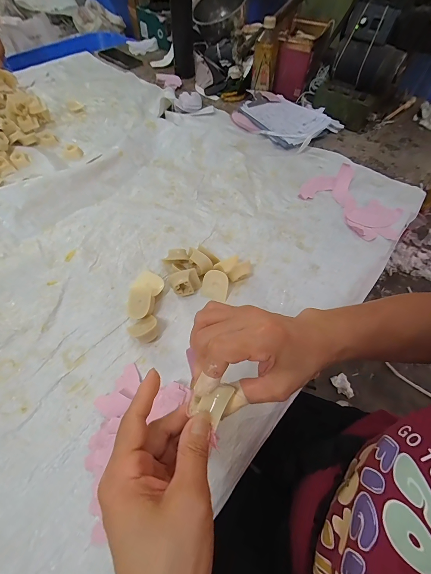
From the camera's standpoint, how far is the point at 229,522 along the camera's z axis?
13.13 inches

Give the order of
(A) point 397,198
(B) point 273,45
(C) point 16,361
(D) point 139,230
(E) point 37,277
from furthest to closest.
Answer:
(B) point 273,45, (A) point 397,198, (D) point 139,230, (E) point 37,277, (C) point 16,361

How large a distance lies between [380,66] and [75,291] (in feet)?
2.756

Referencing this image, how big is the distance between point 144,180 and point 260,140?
31.0 cm

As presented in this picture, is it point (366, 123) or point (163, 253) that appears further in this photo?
point (366, 123)

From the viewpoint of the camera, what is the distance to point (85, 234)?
504 millimetres

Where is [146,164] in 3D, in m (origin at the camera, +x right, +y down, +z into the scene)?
(-0.161, -0.287, 0.636)

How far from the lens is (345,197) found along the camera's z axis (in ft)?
1.923

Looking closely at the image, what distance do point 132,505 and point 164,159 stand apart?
2.132 feet

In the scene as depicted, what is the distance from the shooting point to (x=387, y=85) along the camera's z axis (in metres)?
0.713

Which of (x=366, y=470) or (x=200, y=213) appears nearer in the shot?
(x=366, y=470)

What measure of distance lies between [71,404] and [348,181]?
2.188ft

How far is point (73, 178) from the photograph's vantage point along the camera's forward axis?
21.64 inches

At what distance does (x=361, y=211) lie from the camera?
56.5 cm

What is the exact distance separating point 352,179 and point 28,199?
662mm

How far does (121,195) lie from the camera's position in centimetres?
56.7

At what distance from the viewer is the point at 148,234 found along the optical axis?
51.4cm

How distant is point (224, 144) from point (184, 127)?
0.371 ft

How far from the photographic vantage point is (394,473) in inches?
7.50

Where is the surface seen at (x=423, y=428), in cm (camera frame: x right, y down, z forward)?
(15.1, 10.3, 19.8)

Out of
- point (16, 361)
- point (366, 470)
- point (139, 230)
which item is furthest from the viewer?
point (139, 230)

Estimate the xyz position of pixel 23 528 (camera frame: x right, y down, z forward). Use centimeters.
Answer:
(-20.3, 25.4, 28.7)

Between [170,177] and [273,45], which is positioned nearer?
[170,177]
